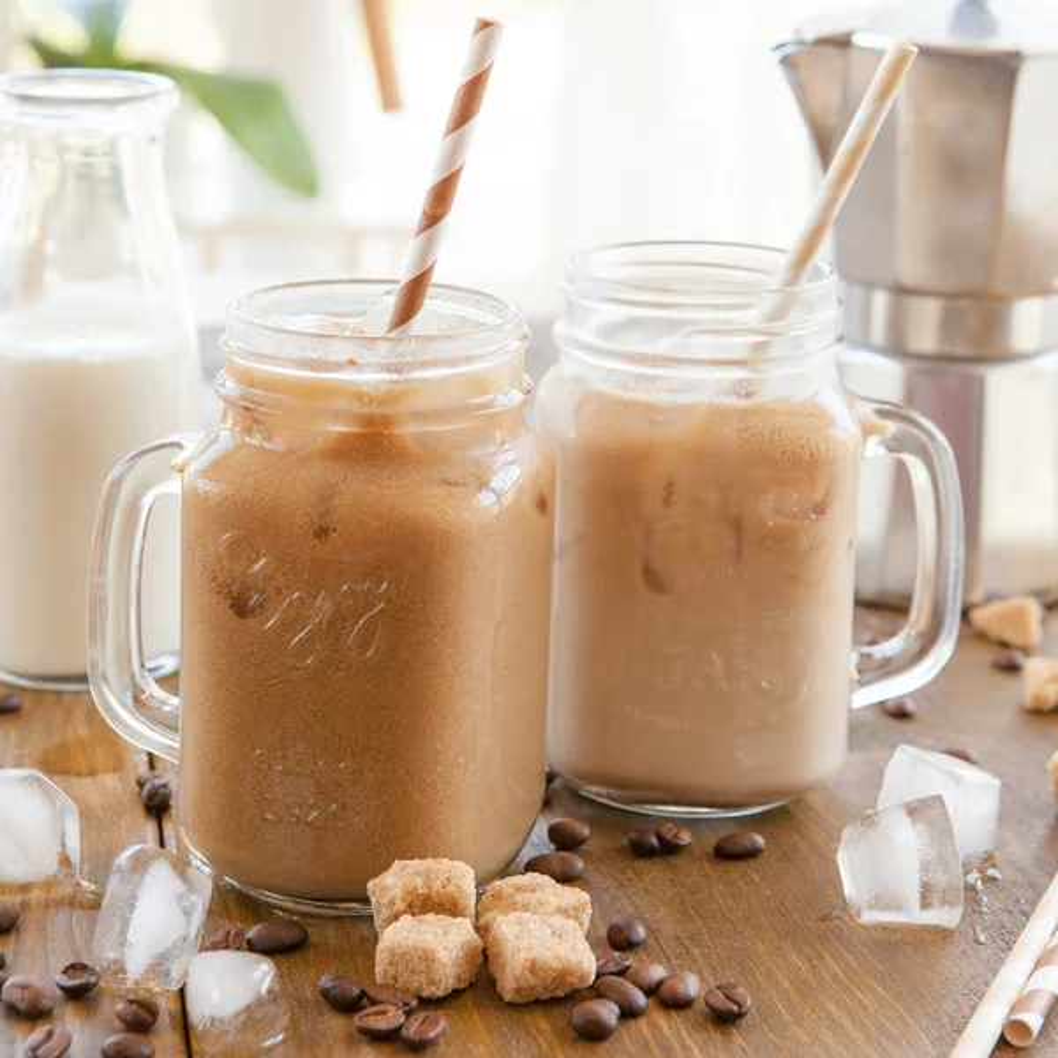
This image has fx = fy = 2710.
Q1. Is the distance from the camera to the ice cube located at <150, 919> greater than the distance to the green leaf in background located at <253, 122>? (yes/no)
A1. No.

Q2. distance from camera to the jar handle located at <124, 600>? Answer in a sentence.
A2. The jar handle located at <124, 600> appears at a camera distance of 60.2 cm.

Q3. Could you estimate how far the surface at <633, 577> is from the camera? Answer in a sentence.
A3. Seen from the camera, the surface at <633, 577> lies at a depth of 60.7 cm.

Q4. Please compute the straight-line distance between the green leaf in background located at <253, 122> and the jar handle located at <124, 600>. Answer in a sentence.
A4. The direct distance between the green leaf in background located at <253, 122> and the jar handle located at <124, 600> works out to 39.0 cm.

Q5. Can you estimate how far the brown and white striped straw located at <447, 177> is from the ice cube located at <150, 919>? Answer in a sentence.
A5. A straight line from the ice cube located at <150, 919> to the brown and white striped straw located at <447, 177> would be 16.2 cm long.

Q6. How far back from the lens is the second glass mason jar located at <351, 598>? Answer in a sentence.
A6. The distance from the camera to the second glass mason jar located at <351, 598> comes out to 54.8 cm.

Q7. How far is the brown sugar cube located at <533, 901> from me, looking through this camera? Answer in a sentence.
A7. Relative to the camera, the brown sugar cube located at <533, 901> sits at a depth of 55.8 cm.

Q8. Say the depth of the brown and white striped straw located at <447, 177>. Answer in a sentence.
A8. Seen from the camera, the brown and white striped straw located at <447, 177> lies at a depth of 55.4 cm.

